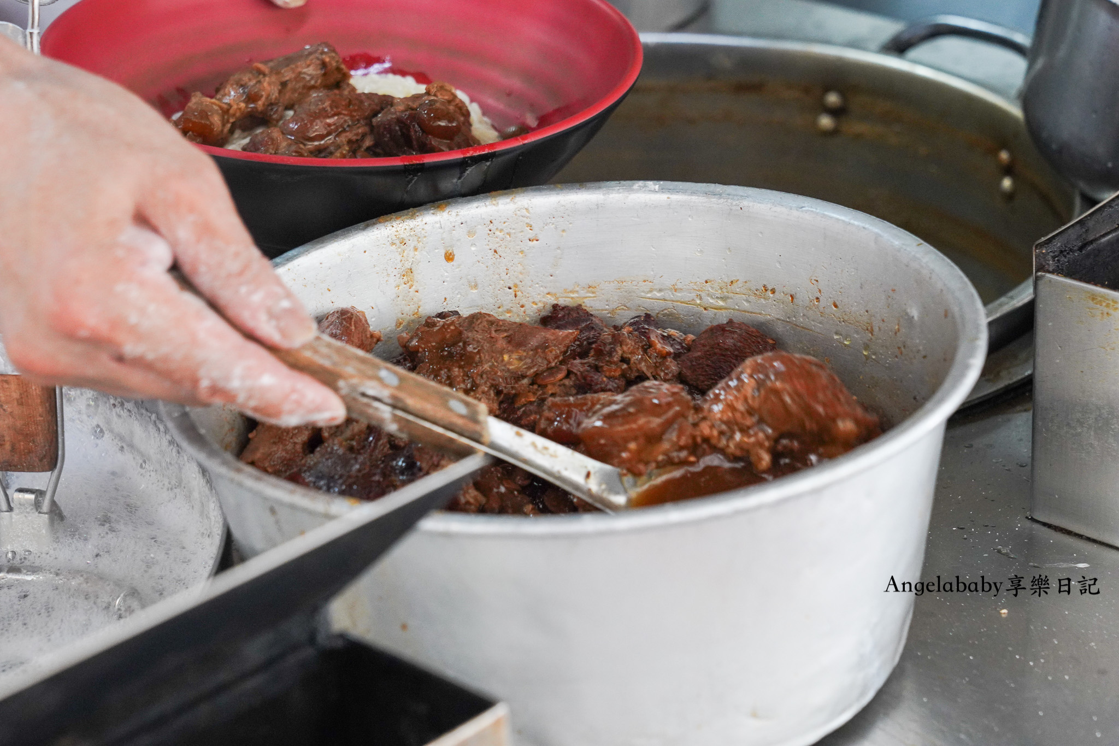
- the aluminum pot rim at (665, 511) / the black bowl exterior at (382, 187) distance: 23 cm
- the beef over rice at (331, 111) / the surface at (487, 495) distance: 22 cm
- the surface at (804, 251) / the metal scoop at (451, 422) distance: 19 cm
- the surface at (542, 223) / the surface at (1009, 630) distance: 26 cm
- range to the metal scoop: 49 cm
